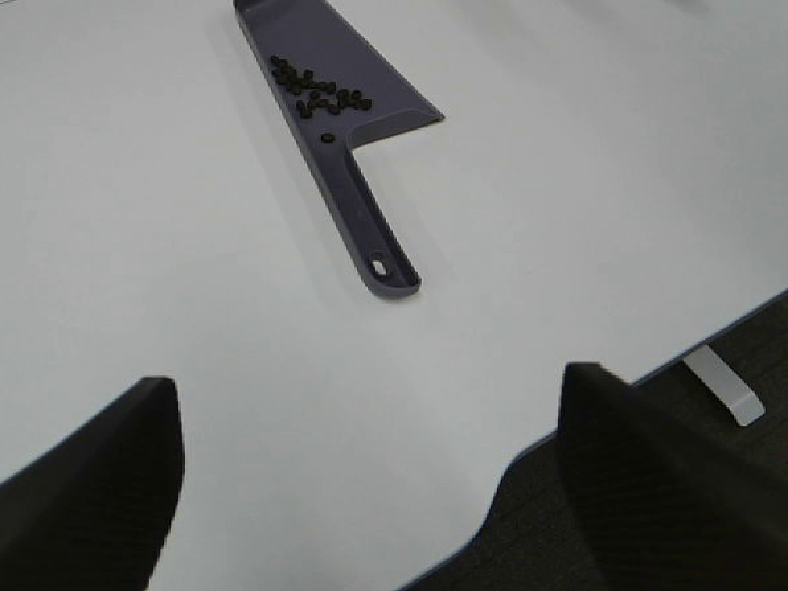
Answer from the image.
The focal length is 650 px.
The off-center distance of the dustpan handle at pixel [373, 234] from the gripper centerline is 11 millimetres to the right.
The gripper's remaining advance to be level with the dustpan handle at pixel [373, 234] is 280 millimetres.
